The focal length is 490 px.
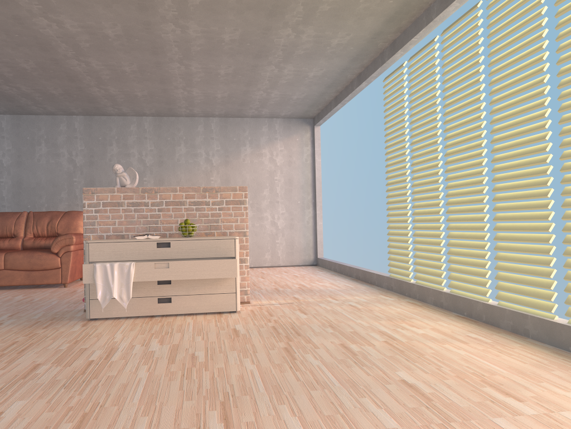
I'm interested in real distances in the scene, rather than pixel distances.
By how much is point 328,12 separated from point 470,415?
3.40 metres

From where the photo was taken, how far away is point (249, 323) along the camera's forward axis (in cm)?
354

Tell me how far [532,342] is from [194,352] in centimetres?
191

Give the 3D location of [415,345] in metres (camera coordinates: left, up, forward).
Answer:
(-0.74, -0.74, 2.81)

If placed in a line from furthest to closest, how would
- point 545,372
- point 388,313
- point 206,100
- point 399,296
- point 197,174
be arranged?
point 197,174
point 206,100
point 399,296
point 388,313
point 545,372

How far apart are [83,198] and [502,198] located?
130 inches

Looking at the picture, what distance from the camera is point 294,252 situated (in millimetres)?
8233

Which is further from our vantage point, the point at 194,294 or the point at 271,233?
the point at 271,233

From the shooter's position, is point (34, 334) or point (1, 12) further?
point (1, 12)

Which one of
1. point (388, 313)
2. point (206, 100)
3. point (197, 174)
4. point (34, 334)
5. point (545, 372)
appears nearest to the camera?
point (545, 372)

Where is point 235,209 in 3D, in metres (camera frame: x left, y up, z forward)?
(0.45, 0.05, 4.44)

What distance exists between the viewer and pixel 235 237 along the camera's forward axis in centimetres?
398

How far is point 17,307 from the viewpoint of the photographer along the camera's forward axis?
179 inches

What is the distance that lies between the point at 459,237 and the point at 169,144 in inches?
214

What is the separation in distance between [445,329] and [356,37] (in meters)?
2.89

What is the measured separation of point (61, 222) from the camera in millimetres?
6668

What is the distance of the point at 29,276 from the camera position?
5.91 metres

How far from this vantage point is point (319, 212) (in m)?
8.23

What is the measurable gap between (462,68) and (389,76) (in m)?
1.42

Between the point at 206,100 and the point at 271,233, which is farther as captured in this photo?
the point at 271,233

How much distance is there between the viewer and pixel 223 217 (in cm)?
442

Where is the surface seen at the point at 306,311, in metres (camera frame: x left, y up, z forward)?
(-0.17, -0.78, 3.96)

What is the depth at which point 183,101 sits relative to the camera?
6.98m
